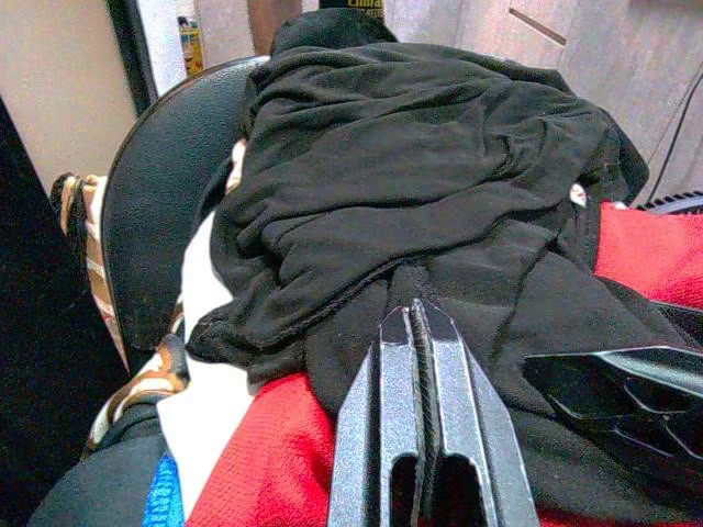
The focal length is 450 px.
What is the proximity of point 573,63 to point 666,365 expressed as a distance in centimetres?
104.8

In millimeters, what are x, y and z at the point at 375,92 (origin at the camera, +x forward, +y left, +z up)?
(253, -12, 98)

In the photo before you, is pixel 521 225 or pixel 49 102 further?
pixel 49 102

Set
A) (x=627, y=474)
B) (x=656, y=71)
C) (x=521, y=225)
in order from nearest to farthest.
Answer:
1. (x=627, y=474)
2. (x=521, y=225)
3. (x=656, y=71)

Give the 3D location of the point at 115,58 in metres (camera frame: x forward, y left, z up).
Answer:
(0.768, 0.416, 0.359)

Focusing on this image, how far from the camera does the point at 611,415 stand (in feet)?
0.307

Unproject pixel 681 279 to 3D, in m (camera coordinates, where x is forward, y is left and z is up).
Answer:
(0.175, -0.131, -0.006)

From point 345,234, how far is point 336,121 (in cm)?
9.3

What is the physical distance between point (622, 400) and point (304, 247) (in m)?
0.111

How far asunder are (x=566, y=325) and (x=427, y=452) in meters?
0.080

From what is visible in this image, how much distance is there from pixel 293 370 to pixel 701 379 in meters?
0.104

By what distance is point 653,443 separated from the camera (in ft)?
0.295

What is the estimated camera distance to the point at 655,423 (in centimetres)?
8.9

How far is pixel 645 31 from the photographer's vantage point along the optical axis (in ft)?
2.440

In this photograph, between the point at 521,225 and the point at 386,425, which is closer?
the point at 386,425

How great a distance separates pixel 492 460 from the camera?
0.064 meters

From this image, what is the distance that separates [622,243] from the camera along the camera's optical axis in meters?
0.196

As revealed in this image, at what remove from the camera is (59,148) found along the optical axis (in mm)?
632

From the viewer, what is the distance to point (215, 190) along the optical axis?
25.0 cm

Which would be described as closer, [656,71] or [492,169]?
[492,169]

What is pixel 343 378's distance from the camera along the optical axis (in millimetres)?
128

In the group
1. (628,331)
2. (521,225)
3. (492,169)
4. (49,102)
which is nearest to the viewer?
(628,331)
